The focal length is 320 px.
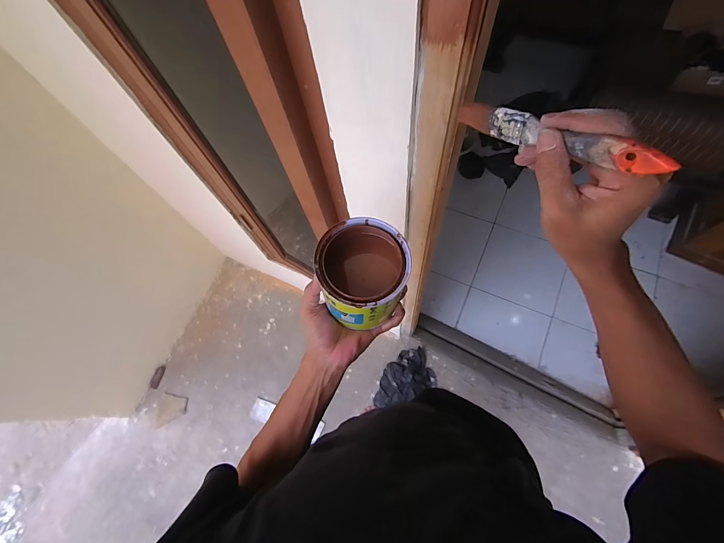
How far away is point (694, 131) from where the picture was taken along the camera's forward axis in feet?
4.13

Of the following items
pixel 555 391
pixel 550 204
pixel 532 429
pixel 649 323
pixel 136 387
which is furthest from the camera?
pixel 136 387

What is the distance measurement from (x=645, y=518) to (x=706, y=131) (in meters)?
1.62

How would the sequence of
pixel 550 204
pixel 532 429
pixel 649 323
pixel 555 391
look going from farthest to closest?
pixel 555 391
pixel 532 429
pixel 649 323
pixel 550 204

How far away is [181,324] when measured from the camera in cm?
166.1

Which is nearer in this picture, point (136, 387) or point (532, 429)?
point (532, 429)

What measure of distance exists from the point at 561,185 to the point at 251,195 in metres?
1.56

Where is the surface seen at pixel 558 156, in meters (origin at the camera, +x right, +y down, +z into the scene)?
(0.142, -0.083, 0.235)

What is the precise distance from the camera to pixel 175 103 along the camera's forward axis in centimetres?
62.5

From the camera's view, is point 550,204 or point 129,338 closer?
point 550,204

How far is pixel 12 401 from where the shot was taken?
1.09 meters

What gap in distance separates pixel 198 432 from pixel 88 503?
0.47 m

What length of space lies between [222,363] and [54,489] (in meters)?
0.78

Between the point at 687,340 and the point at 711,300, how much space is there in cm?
18.9

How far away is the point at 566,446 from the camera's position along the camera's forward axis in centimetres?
121.6

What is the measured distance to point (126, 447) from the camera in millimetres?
1360

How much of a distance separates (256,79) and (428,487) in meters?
0.46

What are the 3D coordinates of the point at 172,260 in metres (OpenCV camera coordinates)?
(-0.894, -0.050, 1.533)

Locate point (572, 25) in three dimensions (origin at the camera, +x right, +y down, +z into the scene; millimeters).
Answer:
(1125, -1316, 1734)

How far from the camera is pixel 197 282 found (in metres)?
1.68

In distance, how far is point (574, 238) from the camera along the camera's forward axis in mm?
261

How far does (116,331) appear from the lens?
4.484 feet
